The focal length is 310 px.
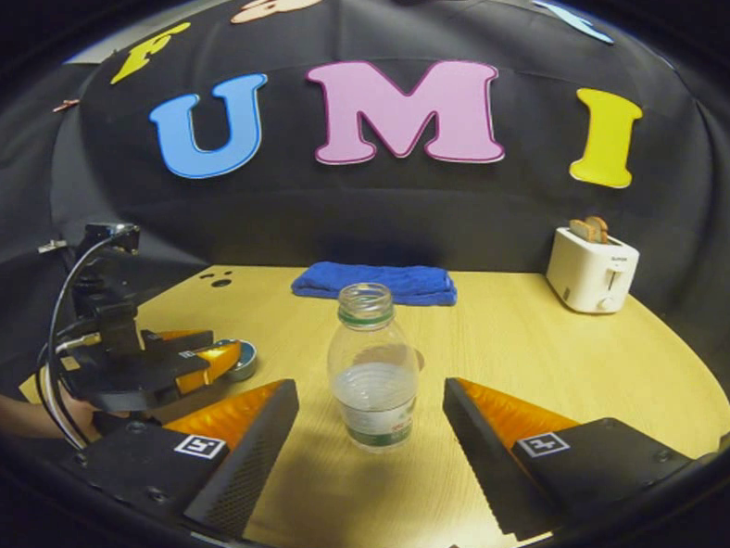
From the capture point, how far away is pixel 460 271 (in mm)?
744

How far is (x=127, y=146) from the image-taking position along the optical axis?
22.66 inches

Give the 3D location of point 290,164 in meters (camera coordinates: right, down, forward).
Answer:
(-0.171, -0.294, 0.660)

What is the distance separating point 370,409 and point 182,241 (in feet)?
2.67

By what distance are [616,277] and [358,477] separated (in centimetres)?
57.3

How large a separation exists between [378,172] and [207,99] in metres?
0.49

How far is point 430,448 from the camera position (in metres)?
0.27

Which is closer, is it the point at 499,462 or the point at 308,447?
the point at 499,462

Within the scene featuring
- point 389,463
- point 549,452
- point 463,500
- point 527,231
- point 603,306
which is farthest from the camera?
point 527,231

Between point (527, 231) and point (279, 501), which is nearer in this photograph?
point (279, 501)

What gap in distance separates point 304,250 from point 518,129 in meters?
0.62

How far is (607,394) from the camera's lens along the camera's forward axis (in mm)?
286

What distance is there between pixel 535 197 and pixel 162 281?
1.06 metres

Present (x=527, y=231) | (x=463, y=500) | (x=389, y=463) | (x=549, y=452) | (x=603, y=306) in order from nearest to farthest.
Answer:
(x=549, y=452), (x=463, y=500), (x=389, y=463), (x=603, y=306), (x=527, y=231)

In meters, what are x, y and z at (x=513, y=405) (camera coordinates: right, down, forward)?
(0.063, 0.061, 0.106)

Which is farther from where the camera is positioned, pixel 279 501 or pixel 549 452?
pixel 279 501

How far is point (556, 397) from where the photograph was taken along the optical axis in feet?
1.01

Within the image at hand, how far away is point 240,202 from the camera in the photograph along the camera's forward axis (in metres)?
0.73

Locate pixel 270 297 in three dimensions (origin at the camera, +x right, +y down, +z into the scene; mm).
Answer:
(-215, 57, 675)

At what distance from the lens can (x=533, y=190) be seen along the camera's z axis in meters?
0.59

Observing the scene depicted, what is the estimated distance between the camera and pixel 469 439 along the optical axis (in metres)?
0.10

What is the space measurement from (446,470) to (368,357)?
0.583 feet

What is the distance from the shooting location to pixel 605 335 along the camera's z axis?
1.385 feet
